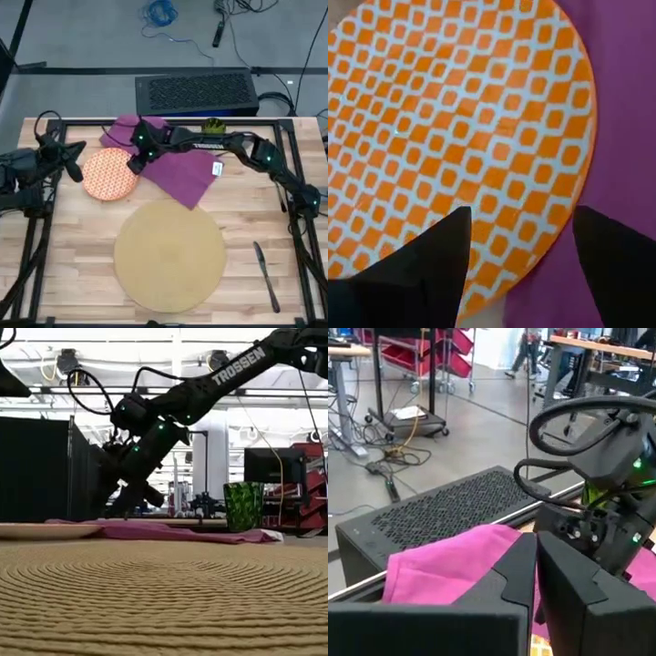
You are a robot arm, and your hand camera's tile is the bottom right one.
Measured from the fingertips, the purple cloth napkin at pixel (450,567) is 34.0 cm away.
